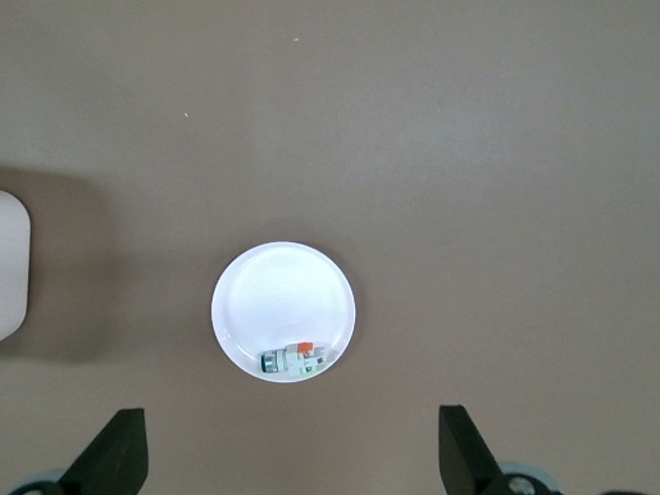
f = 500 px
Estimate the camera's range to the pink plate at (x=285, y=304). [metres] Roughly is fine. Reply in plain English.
The distance between the lens and the pink plate at (x=285, y=304) is 0.64 m.
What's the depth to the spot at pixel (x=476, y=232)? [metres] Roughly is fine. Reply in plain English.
The estimated depth of the spot at pixel (x=476, y=232) from the camera is 0.64 m.
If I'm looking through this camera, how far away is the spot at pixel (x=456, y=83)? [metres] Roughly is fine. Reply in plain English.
Looking through the camera, the spot at pixel (x=456, y=83) is about 0.61 m away.
